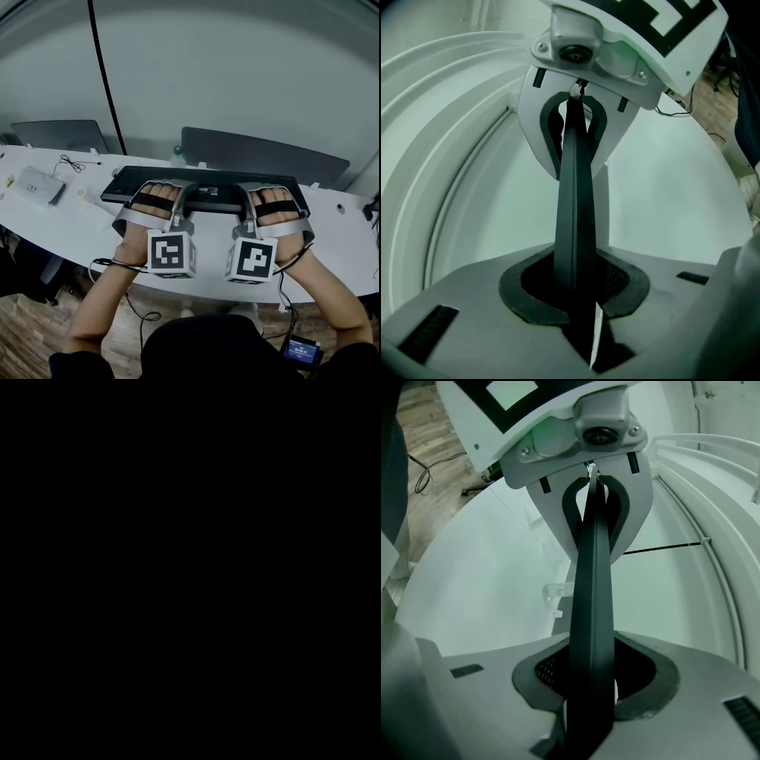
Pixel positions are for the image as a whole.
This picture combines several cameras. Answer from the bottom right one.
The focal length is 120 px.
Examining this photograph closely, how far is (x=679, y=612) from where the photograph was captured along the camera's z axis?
49.2 cm

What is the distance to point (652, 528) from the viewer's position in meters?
0.879

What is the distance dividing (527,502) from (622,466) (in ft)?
1.803

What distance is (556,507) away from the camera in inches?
3.93

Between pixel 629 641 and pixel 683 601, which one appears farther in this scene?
pixel 683 601

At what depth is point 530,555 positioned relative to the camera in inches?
20.08

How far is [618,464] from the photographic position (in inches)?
2.62

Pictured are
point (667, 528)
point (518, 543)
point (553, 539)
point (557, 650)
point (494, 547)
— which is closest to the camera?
point (557, 650)

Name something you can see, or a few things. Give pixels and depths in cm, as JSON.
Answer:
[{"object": "keyboard", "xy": [593, 588], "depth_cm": 8.0}]

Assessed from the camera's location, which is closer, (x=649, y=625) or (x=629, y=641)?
(x=629, y=641)

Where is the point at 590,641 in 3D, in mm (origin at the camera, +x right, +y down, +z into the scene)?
(10, 41, 62)

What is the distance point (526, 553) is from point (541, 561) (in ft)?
0.281

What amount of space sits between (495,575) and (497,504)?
0.257 m

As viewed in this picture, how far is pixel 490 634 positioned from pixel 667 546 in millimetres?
1143

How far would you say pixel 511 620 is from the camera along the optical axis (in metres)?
0.408

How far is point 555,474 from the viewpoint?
8.0 cm

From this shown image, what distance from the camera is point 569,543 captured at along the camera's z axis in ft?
0.403

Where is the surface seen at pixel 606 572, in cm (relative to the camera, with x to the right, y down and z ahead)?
(2.8, 0.2, 9.0)
